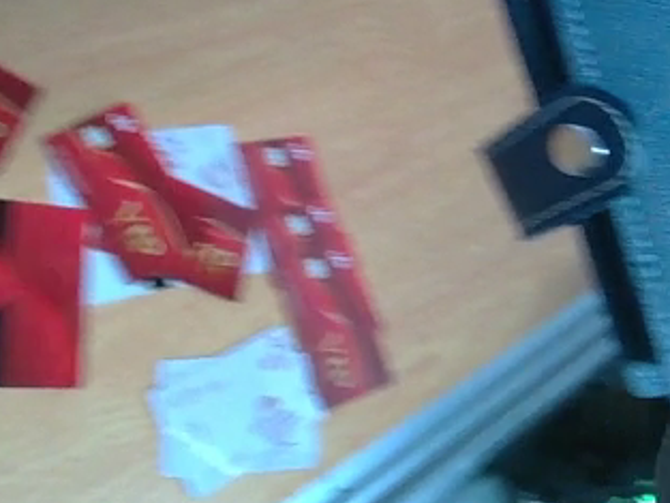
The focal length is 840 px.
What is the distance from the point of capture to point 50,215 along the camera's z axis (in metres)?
0.39

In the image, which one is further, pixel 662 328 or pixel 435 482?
pixel 435 482

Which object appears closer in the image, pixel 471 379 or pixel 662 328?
pixel 662 328

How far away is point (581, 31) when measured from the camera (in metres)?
0.16

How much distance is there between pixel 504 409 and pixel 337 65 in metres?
0.24

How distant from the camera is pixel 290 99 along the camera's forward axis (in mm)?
497

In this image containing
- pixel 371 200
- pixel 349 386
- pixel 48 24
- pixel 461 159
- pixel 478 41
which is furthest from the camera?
pixel 478 41

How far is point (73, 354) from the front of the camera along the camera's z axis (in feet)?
1.27

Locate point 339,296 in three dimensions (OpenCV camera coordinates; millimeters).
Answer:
(2, 24, 483)

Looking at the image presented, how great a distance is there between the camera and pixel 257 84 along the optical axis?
486mm

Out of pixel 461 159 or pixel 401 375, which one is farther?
pixel 461 159

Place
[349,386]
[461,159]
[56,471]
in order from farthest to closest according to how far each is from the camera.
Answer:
[461,159] → [349,386] → [56,471]

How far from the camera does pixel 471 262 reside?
551 mm

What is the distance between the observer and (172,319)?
41.9 cm

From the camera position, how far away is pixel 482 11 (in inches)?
24.66

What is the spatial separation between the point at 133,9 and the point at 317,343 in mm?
210

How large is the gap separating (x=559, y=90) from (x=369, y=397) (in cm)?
33.2

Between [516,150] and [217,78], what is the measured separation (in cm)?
32.3

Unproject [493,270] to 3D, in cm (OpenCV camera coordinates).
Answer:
(10.3, 1.1, 56.1)

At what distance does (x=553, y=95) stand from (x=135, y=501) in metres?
0.29

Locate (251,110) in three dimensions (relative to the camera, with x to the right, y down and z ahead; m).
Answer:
(-0.048, -0.082, 0.478)

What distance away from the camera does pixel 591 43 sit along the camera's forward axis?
0.16 m

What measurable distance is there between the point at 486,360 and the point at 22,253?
0.959 ft
